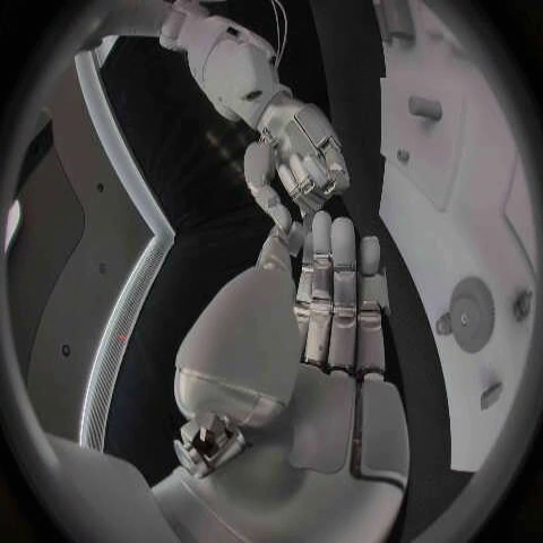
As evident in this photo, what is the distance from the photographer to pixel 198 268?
116.6cm

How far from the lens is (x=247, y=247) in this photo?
1122mm

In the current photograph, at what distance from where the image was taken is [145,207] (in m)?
1.145

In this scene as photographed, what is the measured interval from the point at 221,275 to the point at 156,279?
83.5 cm

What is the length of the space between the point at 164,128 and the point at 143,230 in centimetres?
78.6

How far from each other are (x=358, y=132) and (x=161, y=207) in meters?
1.724

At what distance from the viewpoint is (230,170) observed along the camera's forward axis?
1.141 metres

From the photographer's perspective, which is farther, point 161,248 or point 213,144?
point 161,248

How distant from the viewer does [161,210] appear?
1296 millimetres

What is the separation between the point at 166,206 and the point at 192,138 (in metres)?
0.703

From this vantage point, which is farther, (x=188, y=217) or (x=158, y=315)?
(x=188, y=217)

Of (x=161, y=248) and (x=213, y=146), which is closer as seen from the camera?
(x=213, y=146)

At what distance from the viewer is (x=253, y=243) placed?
112.0 centimetres

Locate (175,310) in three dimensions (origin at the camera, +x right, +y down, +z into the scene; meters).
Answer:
(-0.727, 0.238, 1.003)

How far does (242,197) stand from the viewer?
4.347 feet

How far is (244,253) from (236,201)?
1.684ft

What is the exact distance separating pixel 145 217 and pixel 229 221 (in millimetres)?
866

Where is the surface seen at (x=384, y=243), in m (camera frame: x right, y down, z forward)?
(0.242, -0.047, 0.282)

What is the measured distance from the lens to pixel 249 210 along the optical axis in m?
1.356

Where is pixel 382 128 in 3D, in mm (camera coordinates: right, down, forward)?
(175, -182, 166)

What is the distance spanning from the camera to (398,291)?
23.7 cm
